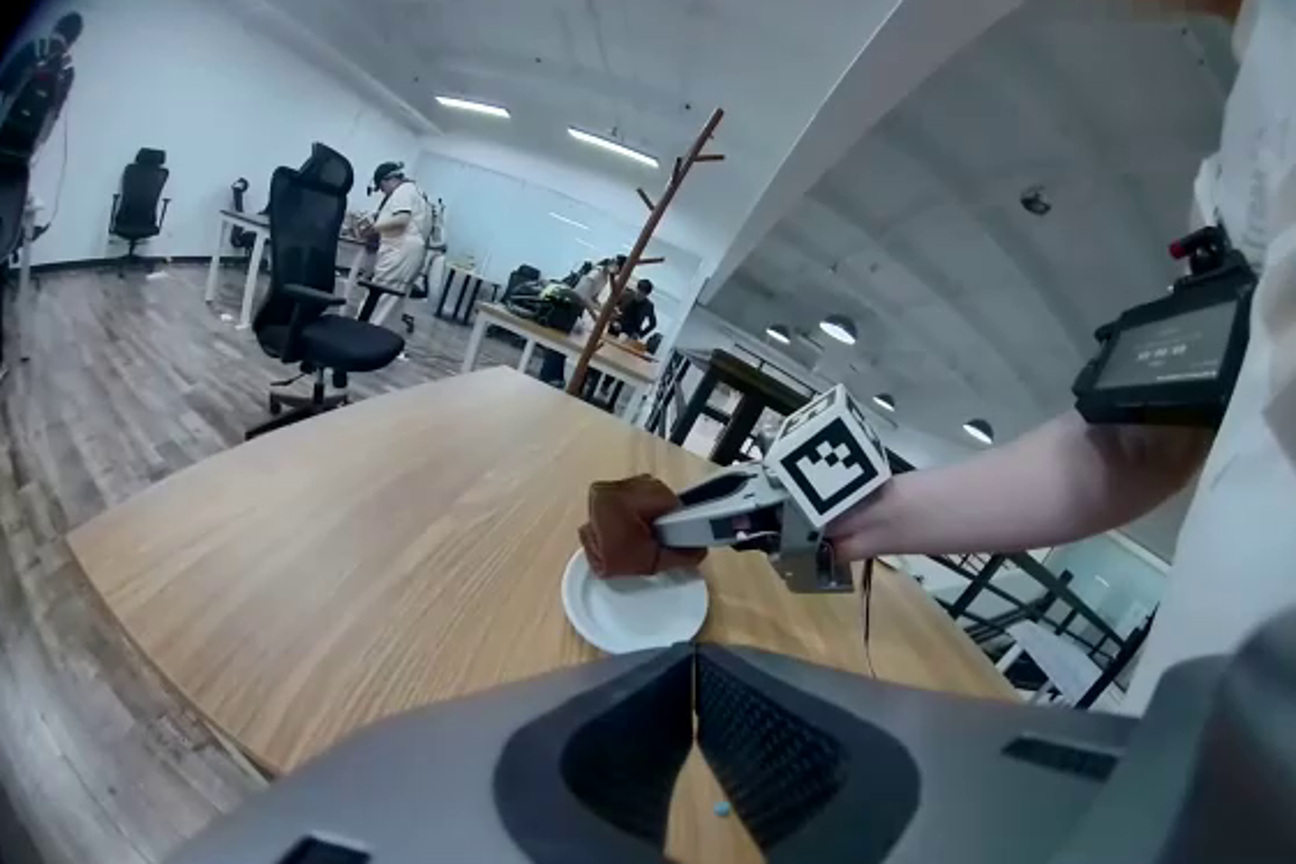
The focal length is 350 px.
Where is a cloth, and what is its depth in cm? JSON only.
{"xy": [627, 527], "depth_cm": 27.3}
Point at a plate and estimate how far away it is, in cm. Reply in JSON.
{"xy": [636, 606], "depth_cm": 29.5}
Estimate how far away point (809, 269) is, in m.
4.794
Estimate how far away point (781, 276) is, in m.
5.322
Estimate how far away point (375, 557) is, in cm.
19.2
